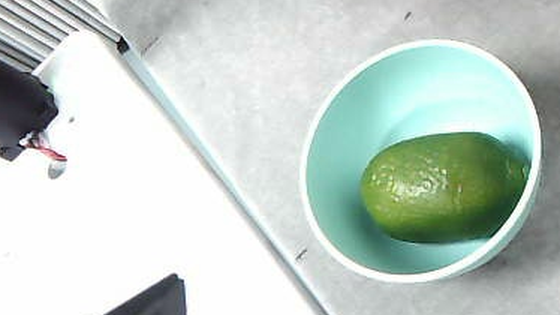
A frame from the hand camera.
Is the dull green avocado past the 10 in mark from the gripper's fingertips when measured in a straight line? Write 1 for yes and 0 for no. 0
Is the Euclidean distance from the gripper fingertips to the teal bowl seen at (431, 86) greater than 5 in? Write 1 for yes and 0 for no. 1
